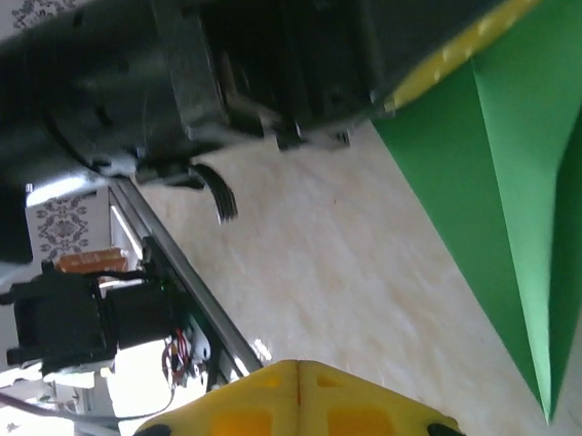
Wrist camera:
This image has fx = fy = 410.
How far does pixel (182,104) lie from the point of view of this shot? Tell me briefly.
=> It's roughly 8.3cm from the lens.
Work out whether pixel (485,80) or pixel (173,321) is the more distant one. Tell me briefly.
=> pixel (173,321)
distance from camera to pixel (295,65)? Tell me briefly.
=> It's roughly 10.4cm from the lens.
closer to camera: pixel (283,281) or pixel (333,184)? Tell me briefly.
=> Pretty sure it's pixel (333,184).
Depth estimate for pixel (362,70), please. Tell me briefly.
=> Depth: 9.8cm.
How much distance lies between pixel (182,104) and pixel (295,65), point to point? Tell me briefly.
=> About 3.5cm apart.
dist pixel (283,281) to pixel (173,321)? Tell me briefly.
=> 19.2cm
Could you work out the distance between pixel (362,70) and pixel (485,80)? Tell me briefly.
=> ~6.0cm
